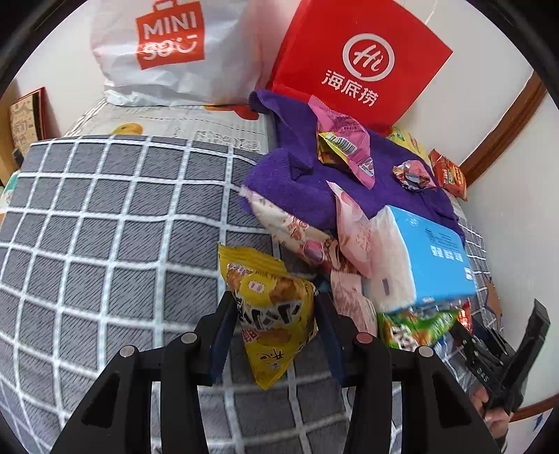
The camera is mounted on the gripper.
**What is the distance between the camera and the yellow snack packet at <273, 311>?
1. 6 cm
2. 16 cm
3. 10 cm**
3

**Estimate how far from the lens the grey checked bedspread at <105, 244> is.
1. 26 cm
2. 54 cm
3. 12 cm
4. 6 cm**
3

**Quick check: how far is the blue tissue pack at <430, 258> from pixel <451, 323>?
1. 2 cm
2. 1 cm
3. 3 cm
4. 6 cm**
4

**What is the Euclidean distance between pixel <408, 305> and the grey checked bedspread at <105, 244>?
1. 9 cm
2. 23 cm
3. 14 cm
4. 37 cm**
2

